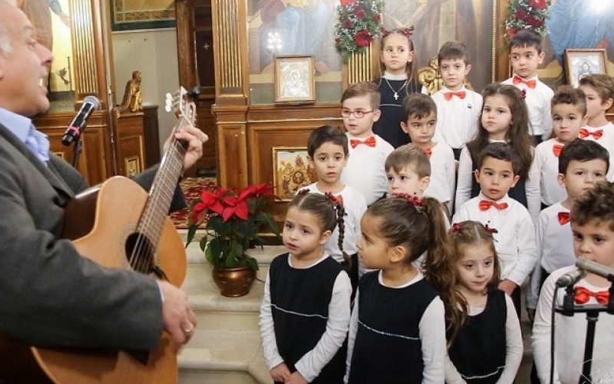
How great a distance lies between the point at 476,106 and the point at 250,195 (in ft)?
5.29

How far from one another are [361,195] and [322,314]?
0.79 meters

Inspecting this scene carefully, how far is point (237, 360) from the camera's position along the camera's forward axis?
3201 millimetres

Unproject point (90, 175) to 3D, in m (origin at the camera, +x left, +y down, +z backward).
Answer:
(2.26, -0.17, -5.70)

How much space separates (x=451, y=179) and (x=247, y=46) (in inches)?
97.0

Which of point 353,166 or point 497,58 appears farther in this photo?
point 497,58

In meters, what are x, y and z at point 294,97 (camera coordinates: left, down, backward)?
(0.11, -0.83, -4.82)

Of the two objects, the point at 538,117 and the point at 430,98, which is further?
the point at 538,117

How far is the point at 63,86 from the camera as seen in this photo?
559 centimetres

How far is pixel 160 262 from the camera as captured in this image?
1.61 m

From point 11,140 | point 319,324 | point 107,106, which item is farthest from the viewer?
point 107,106

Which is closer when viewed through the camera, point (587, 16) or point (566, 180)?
point (566, 180)

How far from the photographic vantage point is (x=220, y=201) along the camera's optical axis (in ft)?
11.7

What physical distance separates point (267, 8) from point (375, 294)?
3.42 metres

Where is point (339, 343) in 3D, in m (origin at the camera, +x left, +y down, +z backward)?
(-0.13, 0.62, -2.23)

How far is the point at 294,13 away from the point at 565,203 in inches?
118

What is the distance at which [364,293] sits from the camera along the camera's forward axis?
82.9 inches

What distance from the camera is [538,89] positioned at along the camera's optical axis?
12.8ft

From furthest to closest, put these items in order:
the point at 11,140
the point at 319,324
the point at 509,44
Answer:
the point at 509,44
the point at 319,324
the point at 11,140

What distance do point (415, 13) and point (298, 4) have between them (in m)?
1.01

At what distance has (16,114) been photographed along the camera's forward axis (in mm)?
1218

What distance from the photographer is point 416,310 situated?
193cm

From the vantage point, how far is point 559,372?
6.70 feet
